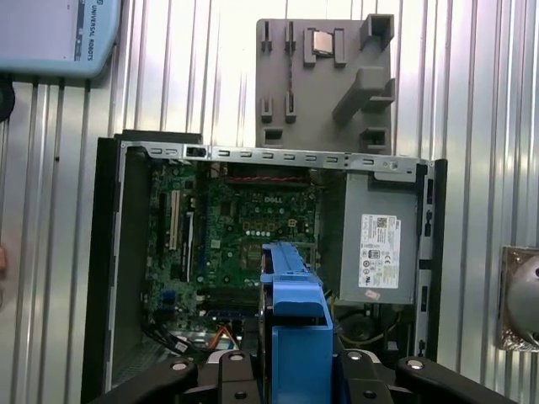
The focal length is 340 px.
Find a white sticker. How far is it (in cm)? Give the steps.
Pixel: (381, 229)
Edges: (378, 287), (381, 215)
Apparent size = √((381 - 378)² + (287 - 215)²) = 72 px
Actual size ≈ 7.6 cm
Distance = focal length · actual size / apparent size = 340 · 7.6 / 72 = 35.9 cm
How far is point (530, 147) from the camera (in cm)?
52.2
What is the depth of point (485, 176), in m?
0.519
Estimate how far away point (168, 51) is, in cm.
51.6
